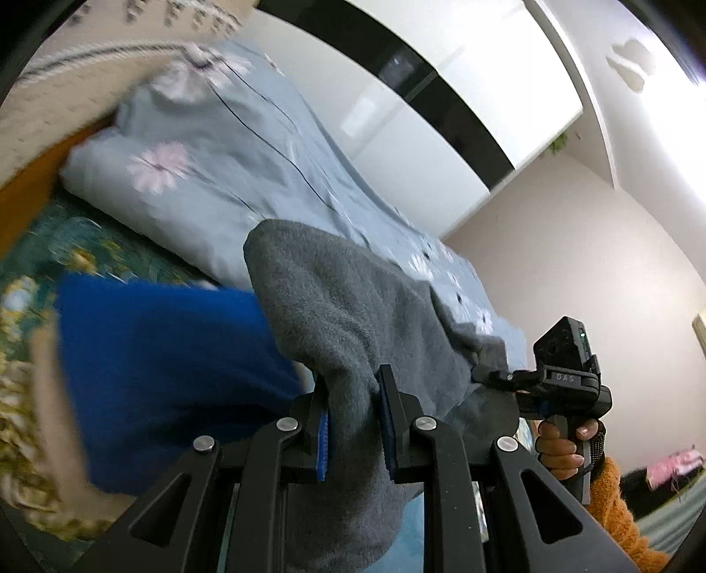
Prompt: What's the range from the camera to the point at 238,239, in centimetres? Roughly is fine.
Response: Approximately 47 centimetres.

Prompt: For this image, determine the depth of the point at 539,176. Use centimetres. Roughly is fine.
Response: 241 centimetres.

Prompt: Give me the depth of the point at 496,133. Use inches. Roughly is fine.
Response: Around 54 inches.

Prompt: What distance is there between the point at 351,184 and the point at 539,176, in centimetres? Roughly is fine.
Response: 287 centimetres or so.

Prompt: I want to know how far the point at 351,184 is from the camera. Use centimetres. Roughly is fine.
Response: Close to 97 centimetres.

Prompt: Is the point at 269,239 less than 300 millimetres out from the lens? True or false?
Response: true

